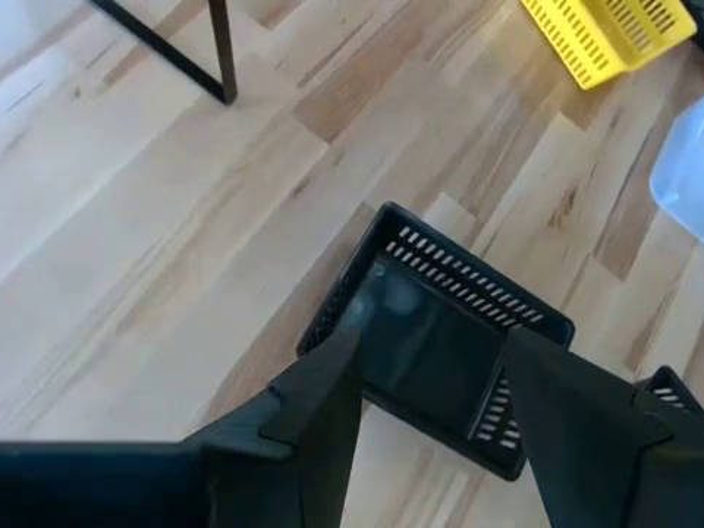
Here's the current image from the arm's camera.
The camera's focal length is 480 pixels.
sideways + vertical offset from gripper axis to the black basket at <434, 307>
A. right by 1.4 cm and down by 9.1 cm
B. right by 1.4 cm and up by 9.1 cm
A
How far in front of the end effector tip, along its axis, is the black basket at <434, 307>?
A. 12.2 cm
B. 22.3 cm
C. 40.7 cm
B
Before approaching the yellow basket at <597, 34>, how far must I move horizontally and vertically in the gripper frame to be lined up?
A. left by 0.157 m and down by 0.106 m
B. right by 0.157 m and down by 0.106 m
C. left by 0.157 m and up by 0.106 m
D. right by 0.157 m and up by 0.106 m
D
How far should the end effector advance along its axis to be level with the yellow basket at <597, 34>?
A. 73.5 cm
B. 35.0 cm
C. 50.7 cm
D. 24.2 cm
B
